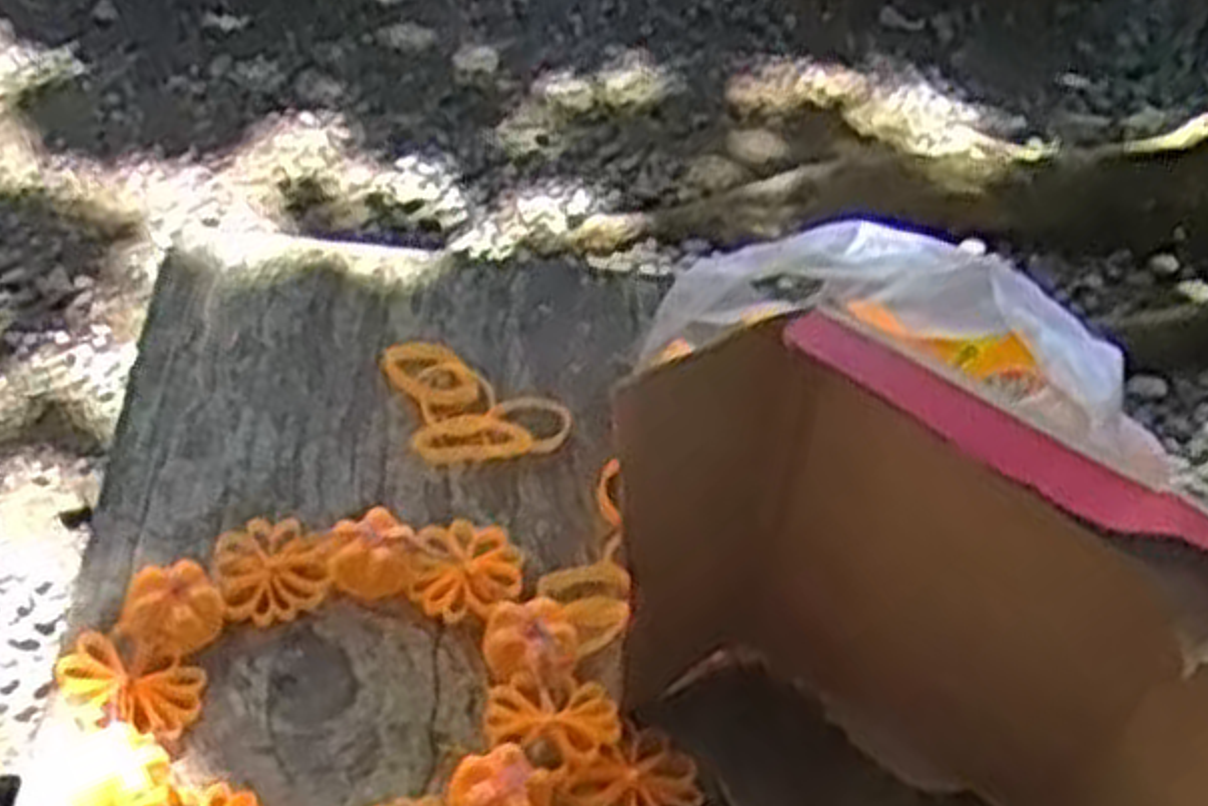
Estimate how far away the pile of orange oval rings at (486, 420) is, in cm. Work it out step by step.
Endpoints: (381, 358), (564, 446)
Physical size ~ 12.2 cm
Size in the image = sqrt((564 - 381)**2 + (446 - 358)**2) = 203 px
Focal length ~ 1560 px
Distance = focal length * physical size / size in the image = 1560 * 12.2 / 203 = 93.8 cm
